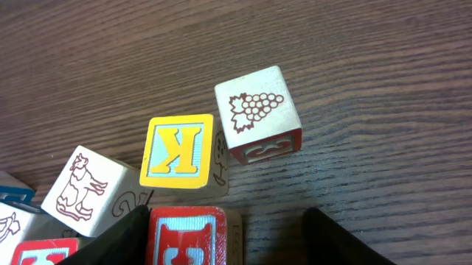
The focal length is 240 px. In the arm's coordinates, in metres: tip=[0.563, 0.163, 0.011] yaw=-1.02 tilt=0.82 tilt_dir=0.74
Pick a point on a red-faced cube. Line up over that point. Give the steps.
Red-faced cube: pixel (261, 122)
Going straight down, the gripper lands at: (233, 219)
Offset right in the picture ≈ 0.014 m
Offset up in the picture ≈ 0.036 m
Picture right, in the arm's axes = (cos(yaw), sin(yaw)) = (cos(-1.02), sin(-1.02)) = (0.523, -0.852)
Picture up, in the arm's axes = (-sin(yaw), cos(yaw)) = (0.852, 0.523)
Move = offset right × picture right + offset up × picture up = 0.014 × (0.523, -0.852) + 0.036 × (0.852, 0.523) = (0.038, 0.007) m
Goal = tip + move = (0.563, 0.163) + (0.038, 0.007) = (0.601, 0.170) m
Distance to move = √(0.038² + 0.007²) = 0.039 m
Lined up to begin with (within 0.02 m)? 0.039 ≥ 0.02, so no
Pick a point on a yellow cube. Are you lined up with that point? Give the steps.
Yellow cube: pixel (186, 157)
Going straight down, the gripper lands at: (233, 219)
Offset right in the picture ≈ -0.016 m
Offset up in the picture ≈ 0.023 m
Picture right, in the arm's axes = (cos(yaw), sin(yaw)) = (cos(-1.02), sin(-1.02)) = (0.523, -0.852)
Picture up, in the arm's axes = (-sin(yaw), cos(yaw)) = (0.852, 0.523)
Move = offset right × picture right + offset up × picture up = -0.016 × (0.523, -0.852) + 0.023 × (0.852, 0.523) = (0.011, 0.026) m
Goal = tip + move = (0.563, 0.163) + (0.011, 0.026) = (0.574, 0.189) m
Distance to move = √(0.011² + 0.026²) = 0.028 m
Lined up (within 0.02 m)? 0.028 ≥ 0.02, so no
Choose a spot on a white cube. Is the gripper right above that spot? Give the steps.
White cube: pixel (97, 192)
Going straight down, the gripper lands at: (233, 219)
Offset right in the picture ≈ -0.055 m
Offset up in the picture ≈ 0.010 m
Picture right, in the arm's axes = (cos(yaw), sin(yaw)) = (cos(-1.02), sin(-1.02)) = (0.523, -0.852)
Picture up, in the arm's axes = (-sin(yaw), cos(yaw)) = (0.852, 0.523)
Move = offset right × picture right + offset up × picture up = -0.055 × (0.523, -0.852) + 0.010 × (0.852, 0.523) = (-0.020, 0.052) m
Goal = tip + move = (0.563, 0.163) + (-0.020, 0.052) = (0.543, 0.215) m
Distance to move = √((-0.020)² + 0.052²) = 0.056 m
Lined up (within 0.02 m)? 0.056 ≥ 0.02, so no
